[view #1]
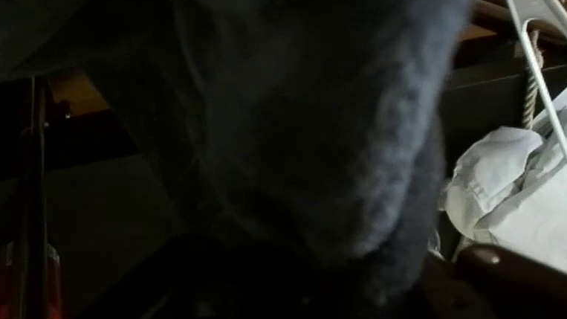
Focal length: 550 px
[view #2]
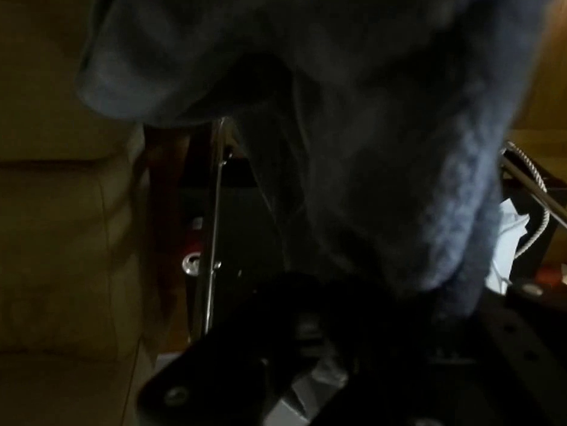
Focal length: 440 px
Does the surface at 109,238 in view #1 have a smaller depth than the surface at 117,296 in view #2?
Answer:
yes
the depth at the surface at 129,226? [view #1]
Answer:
58.8 cm
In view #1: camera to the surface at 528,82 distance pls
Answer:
70.2 cm
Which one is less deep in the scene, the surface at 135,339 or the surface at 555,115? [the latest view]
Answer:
the surface at 135,339
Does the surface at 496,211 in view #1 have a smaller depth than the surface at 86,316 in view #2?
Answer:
yes
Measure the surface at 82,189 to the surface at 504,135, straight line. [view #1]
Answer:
50.7 cm
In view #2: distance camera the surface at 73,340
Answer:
109.8 cm
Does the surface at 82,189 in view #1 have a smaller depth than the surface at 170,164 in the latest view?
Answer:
yes
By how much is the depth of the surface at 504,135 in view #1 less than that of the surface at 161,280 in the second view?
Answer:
81.1 cm
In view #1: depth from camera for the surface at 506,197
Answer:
72.4 cm
